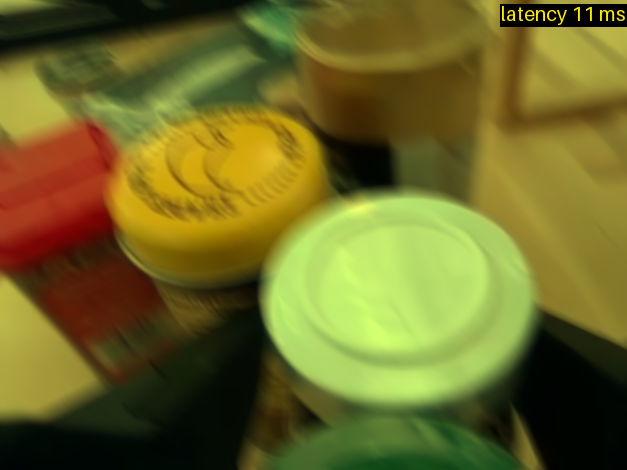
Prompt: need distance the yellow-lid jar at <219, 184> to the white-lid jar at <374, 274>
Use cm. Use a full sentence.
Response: Taking depth into account, the yellow-lid jar at <219, 184> and the white-lid jar at <374, 274> are 5.0 cm apart.

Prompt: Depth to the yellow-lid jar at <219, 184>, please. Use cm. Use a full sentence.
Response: From the viewpoint of this photo, the yellow-lid jar at <219, 184> is 11.6 cm away.

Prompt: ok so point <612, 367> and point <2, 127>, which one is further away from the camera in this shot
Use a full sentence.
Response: Between point <2, 127> and point <612, 367>, the one that lies farther from the camera is point <2, 127>.

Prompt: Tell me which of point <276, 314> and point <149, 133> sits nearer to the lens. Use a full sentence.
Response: For point <276, 314> versus point <149, 133>, closer to the camera is point <276, 314>.

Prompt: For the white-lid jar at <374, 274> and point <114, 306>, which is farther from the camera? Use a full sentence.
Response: Measured from the camera, the farther of the white-lid jar at <374, 274> and point <114, 306> is point <114, 306>.

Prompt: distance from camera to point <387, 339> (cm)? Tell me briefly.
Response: The camera sees point <387, 339> at a depth of 7.3 cm.

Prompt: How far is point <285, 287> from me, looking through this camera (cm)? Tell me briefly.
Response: Point <285, 287> lies at roughly 8.4 cm from the camera.

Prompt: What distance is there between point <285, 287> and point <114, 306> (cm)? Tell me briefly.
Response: From point <285, 287> to point <114, 306> it is 10.6 cm.

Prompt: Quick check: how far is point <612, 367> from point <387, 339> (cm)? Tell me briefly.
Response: distance from point <612, 367> to point <387, 339> is roughly 3.4 cm

